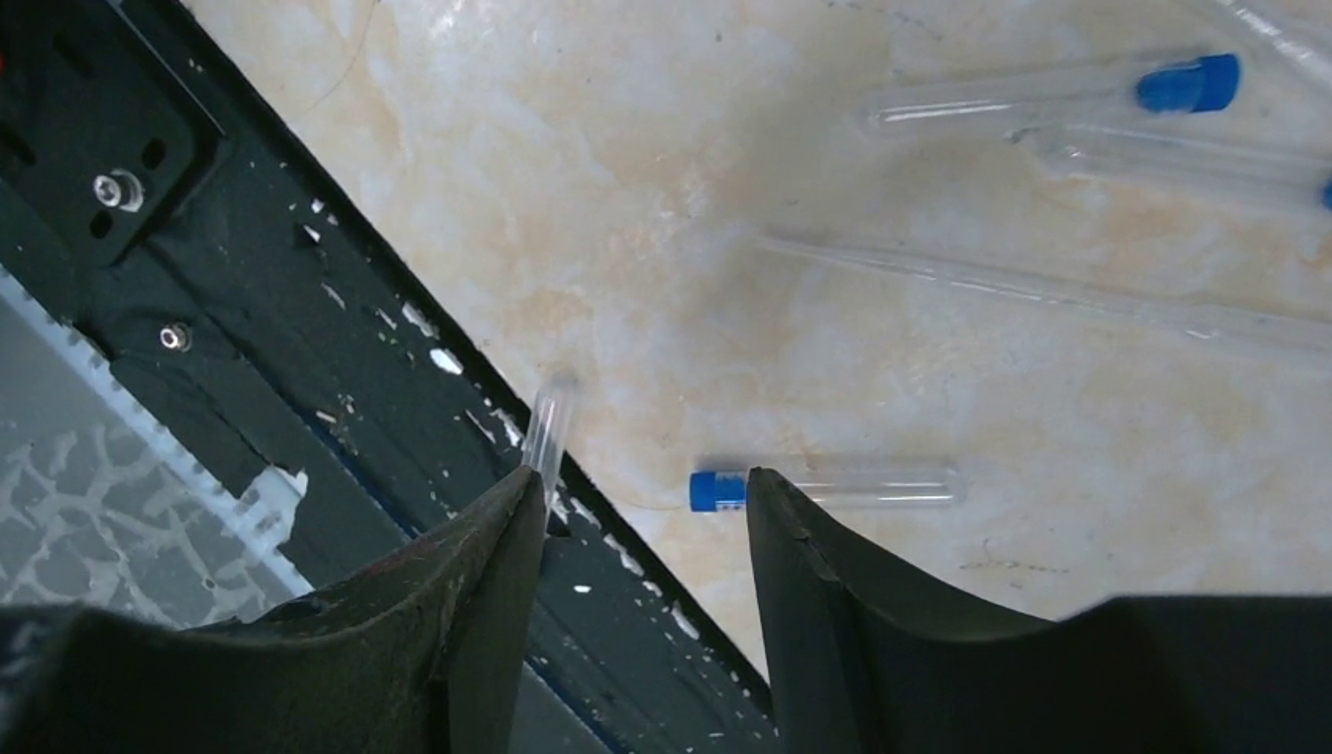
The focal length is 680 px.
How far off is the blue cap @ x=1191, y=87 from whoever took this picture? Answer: 0.154 m.
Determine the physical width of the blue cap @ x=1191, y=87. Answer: 0.011 m.
